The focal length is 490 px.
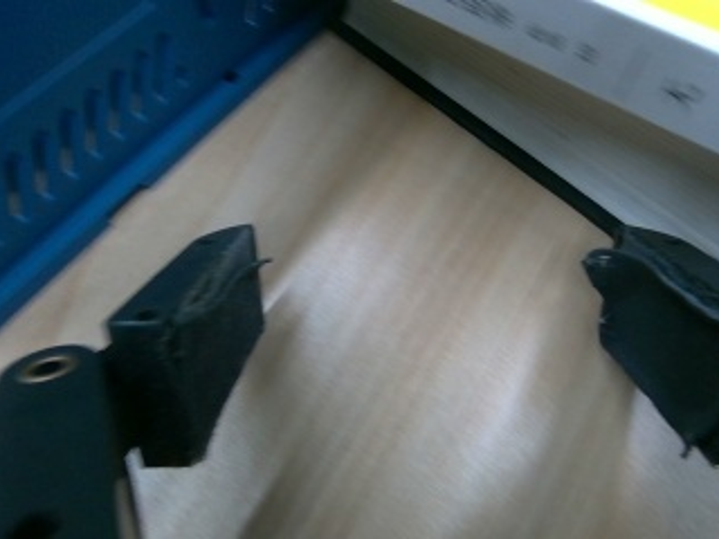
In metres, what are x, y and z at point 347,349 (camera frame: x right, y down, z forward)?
(-0.002, 0.016, 0.101)

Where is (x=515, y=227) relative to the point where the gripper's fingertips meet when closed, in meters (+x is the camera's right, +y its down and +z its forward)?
(0.017, -0.012, -0.001)

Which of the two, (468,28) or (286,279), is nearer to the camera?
(468,28)

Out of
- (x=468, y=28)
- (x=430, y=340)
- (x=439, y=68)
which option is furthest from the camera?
(x=439, y=68)

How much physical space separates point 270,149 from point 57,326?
61mm

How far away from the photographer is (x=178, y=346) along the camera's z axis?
2.62 inches

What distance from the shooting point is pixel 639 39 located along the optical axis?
64mm

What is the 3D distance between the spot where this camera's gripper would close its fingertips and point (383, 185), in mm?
27

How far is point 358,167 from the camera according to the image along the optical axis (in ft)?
0.393

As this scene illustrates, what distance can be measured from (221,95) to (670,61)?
0.102m

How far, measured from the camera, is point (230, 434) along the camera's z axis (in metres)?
0.096

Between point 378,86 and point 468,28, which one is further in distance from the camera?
point 378,86

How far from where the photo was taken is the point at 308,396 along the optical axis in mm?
97

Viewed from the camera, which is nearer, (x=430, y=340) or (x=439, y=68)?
(x=430, y=340)

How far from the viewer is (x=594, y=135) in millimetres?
101

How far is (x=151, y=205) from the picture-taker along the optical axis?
0.390ft

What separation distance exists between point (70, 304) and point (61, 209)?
2.1 cm

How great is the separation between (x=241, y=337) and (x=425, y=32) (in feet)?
0.298

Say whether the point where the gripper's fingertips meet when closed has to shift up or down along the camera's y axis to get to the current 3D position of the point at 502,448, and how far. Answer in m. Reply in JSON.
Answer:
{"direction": "down", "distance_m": 0.032}

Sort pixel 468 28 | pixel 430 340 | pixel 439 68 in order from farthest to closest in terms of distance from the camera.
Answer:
pixel 439 68 → pixel 430 340 → pixel 468 28

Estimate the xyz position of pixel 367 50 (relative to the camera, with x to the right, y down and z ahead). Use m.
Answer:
(0.002, -0.061, 0.136)

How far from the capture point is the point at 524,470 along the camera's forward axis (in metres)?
0.088

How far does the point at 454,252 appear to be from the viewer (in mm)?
108

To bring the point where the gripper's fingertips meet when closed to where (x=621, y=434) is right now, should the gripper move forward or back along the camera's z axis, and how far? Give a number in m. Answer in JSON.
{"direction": "back", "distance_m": 0.021}

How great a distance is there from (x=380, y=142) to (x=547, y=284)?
53 mm

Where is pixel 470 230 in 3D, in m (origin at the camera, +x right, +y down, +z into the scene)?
(0.026, -0.009, 0.110)

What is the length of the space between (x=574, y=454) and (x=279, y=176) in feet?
0.291
